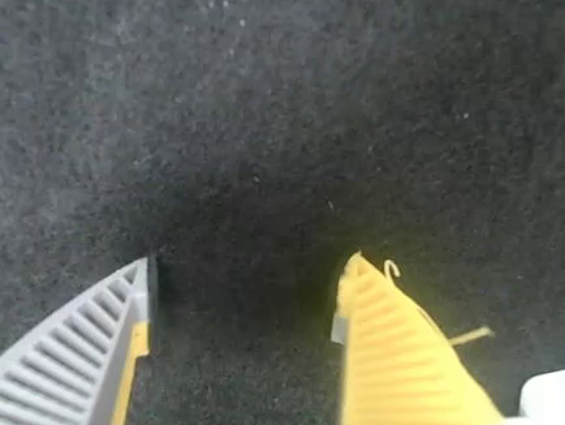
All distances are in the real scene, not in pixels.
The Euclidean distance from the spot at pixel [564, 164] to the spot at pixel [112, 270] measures 89 mm.
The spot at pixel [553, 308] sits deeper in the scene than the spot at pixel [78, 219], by 23 mm.
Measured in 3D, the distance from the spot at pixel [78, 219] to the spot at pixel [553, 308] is 99 mm.
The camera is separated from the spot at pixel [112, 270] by 114 mm.
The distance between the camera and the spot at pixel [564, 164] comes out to 119 mm.
